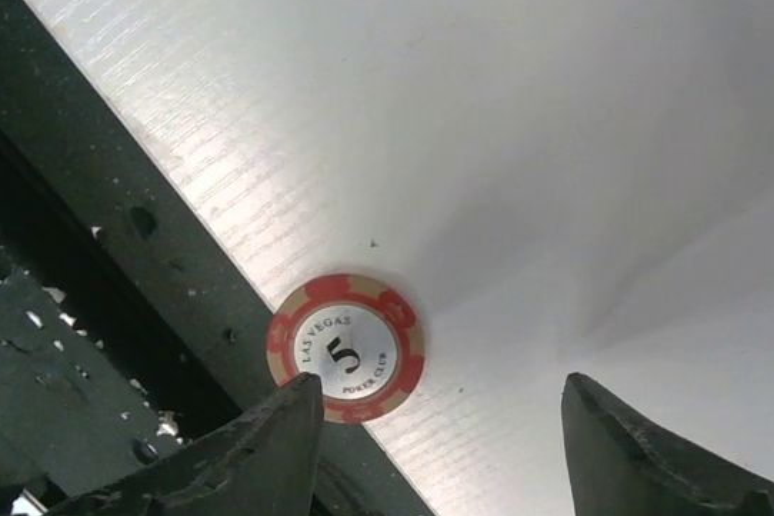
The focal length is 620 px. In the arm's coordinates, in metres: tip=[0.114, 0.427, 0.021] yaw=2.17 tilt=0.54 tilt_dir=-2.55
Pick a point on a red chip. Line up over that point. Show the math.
Red chip: at (344, 332)
Spot straight below the gripper: (442, 363)
Error right in the picture: about -0.025 m
Error up in the picture: about 0.010 m
Picture right, in the arm's axes = (cos(yaw), sin(yaw)) = (cos(2.17), sin(2.17)) = (-0.564, 0.826)
Picture up, in the arm's axes = (-sin(yaw), cos(yaw)) = (-0.826, -0.564)
Move = error right * picture right + error up * picture up = -0.025 * (-0.564, 0.826) + 0.010 * (-0.826, -0.564) = (0.006, -0.026) m
Goal = tip + move = (0.114, 0.427) + (0.006, -0.026) = (0.120, 0.401) m
Length of the move = sqrt(0.006^2 + (-0.026)^2) = 0.027 m
Lined up before the move (within 0.02 m)? 0.027 >= 0.02, so no
